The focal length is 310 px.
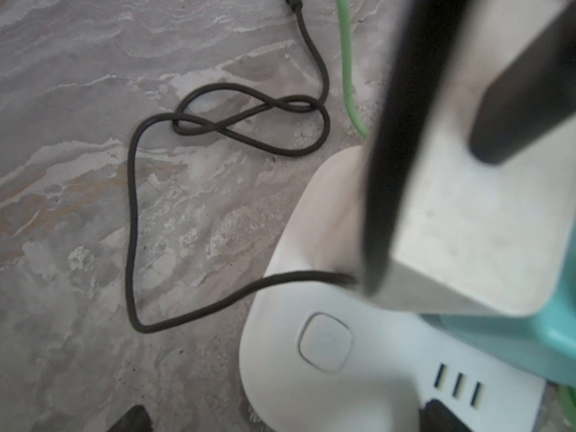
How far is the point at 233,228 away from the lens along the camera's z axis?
13.4 cm

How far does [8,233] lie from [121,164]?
0.05m

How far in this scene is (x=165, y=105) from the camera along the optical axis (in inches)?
5.69

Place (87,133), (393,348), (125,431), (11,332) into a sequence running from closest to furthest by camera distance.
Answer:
(125,431)
(393,348)
(11,332)
(87,133)

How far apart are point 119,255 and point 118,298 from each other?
1.7 cm

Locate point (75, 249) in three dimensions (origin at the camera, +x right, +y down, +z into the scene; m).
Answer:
(-0.087, 0.013, 0.127)

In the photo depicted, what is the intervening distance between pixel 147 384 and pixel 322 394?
0.07 m

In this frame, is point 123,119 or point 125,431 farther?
point 123,119

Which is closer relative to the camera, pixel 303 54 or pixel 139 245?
pixel 139 245

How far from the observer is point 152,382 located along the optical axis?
11.8cm

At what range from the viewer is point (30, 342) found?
4.65 inches

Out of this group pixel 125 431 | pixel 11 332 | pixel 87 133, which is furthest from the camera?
pixel 87 133

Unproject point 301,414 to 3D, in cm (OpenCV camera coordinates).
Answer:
(0.4, 5.7, 9.2)

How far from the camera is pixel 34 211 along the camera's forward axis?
130mm

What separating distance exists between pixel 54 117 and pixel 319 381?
0.15 metres

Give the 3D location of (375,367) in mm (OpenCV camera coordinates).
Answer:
(27, 45, 96)

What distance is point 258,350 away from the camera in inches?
3.73

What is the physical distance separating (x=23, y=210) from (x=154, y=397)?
9.0 cm

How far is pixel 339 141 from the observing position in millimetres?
147

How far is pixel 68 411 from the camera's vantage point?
0.372ft

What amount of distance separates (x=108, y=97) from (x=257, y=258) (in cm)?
9.5

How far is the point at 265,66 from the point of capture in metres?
0.15
